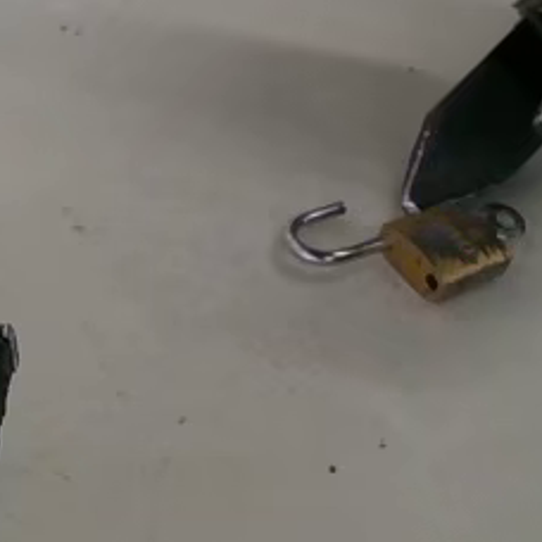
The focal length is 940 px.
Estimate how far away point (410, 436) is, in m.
0.179
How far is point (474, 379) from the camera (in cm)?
19.1
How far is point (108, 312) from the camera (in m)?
0.191
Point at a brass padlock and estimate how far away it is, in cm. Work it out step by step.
Location: (448, 248)
Edge pixels: (293, 253), (514, 249)
Apparent size = sqrt((514 - 293)^2 + (253 - 249)^2) = 221 px
Physical size ≈ 5.3 cm
Distance = focal length * physical size / apparent size = 940 * 5.3 / 221 = 22.5 cm
